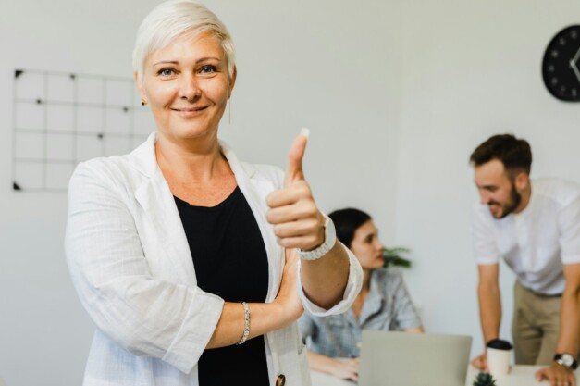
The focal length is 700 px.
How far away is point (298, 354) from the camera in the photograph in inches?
53.8

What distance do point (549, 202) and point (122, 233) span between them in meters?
2.56

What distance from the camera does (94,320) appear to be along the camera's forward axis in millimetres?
1175

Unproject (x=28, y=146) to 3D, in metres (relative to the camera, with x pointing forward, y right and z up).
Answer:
(3.86, -1.45, 0.26)

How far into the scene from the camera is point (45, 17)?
386cm

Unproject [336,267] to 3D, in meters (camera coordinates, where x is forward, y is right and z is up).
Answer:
(1.16, 0.08, -0.12)

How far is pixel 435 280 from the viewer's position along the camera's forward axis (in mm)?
4926

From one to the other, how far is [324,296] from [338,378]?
1381 mm

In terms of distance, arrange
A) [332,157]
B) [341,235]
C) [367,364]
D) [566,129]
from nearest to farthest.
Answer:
[367,364]
[341,235]
[566,129]
[332,157]

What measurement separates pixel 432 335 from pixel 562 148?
241 centimetres

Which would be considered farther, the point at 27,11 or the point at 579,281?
the point at 27,11

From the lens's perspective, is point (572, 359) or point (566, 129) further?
point (566, 129)

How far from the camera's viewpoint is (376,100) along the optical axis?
517 cm

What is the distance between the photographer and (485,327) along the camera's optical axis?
340 cm

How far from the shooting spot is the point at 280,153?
15.3 feet

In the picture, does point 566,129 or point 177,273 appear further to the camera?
point 566,129

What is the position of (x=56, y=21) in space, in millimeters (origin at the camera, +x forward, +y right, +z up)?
(3887, -1298, 953)

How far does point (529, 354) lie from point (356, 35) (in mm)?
2553

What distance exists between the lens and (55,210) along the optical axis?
154 inches

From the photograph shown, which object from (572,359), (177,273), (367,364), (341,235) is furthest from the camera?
(341,235)

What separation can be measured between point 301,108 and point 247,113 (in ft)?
1.43

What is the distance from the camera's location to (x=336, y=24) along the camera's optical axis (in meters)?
4.95

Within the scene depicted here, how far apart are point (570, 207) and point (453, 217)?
1.56 m
